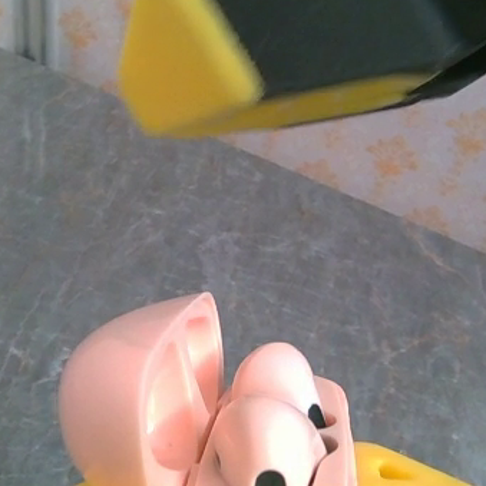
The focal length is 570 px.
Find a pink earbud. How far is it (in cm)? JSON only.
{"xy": [268, 448], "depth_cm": 6.0}
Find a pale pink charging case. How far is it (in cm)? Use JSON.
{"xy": [141, 386], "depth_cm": 6.1}
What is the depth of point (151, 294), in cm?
43.3
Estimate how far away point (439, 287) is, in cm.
53.1
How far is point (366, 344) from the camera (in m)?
0.448
